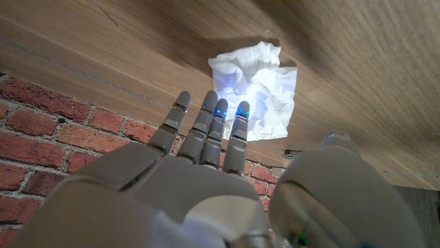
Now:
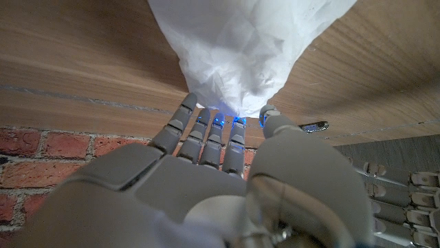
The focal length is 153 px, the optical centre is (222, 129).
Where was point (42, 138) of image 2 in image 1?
[91, 110]
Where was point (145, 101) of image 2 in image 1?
hidden
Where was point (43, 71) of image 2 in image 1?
[129, 79]
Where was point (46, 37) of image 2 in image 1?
[146, 68]
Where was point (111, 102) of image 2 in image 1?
[156, 101]
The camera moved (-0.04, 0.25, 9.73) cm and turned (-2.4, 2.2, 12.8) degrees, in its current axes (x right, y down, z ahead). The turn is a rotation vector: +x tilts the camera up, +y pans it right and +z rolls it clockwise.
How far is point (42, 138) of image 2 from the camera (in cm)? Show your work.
Same point in image 1: (91, 110)
Lens distortion: small
Corrected for the turn = (91, 110) rotated by (2.4, -2.2, -12.8) degrees = (78, 134)
Disparity in x = 78 - 42 = 36 px
Pixels from centre = 78 - 222 = -144 px
Depth = (focal length · move right - pixels from centre · move ahead) / disparity = (153 · (-0.04) - (-144) · 9.73) / 36 = (-6.12 - (-1401.12)) / 36 = 1395 / 36 = 38.8 cm
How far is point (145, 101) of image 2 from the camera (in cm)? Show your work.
Same point in image 1: hidden, so can't triangulate
Estimated depth ≈ 22.9 cm
